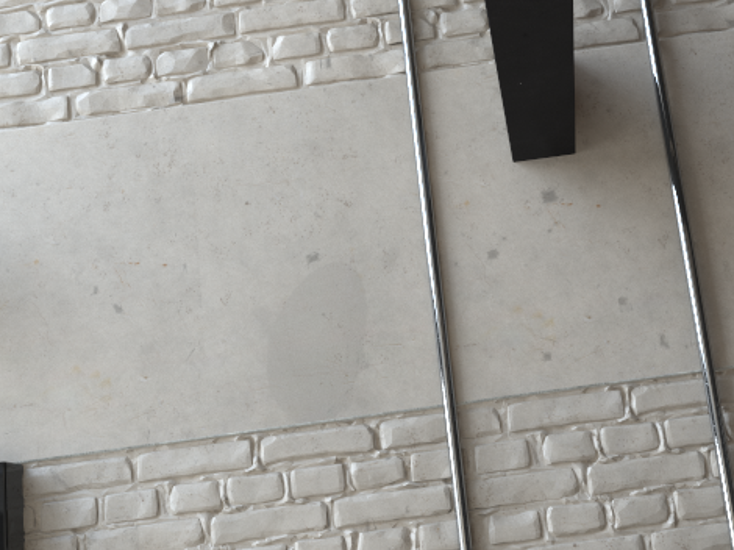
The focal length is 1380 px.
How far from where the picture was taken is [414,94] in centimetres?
320

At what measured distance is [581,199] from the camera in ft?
10.2

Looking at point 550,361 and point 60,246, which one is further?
point 60,246

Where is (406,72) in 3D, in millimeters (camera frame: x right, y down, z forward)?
(92, -474, 3220)

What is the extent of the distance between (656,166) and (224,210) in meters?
1.00

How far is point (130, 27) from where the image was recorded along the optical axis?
338 centimetres

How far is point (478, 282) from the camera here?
10.2ft

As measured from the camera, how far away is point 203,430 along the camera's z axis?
315 cm

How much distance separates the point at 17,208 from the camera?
3.32m

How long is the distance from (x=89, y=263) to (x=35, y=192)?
221 millimetres

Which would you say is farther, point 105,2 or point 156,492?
point 105,2

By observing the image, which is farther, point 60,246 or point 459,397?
point 60,246

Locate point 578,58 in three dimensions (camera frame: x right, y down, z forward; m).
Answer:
(0.49, -0.51, 3.18)

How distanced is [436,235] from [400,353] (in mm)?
278

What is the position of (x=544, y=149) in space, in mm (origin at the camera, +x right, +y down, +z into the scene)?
(398, -282, 3079)

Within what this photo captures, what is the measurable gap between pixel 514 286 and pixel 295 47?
78 cm

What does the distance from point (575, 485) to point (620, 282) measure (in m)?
0.45

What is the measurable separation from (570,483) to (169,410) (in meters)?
0.90

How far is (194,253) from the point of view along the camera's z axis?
3230mm

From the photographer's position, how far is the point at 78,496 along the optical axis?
3.17 meters

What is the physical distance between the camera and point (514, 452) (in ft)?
9.96
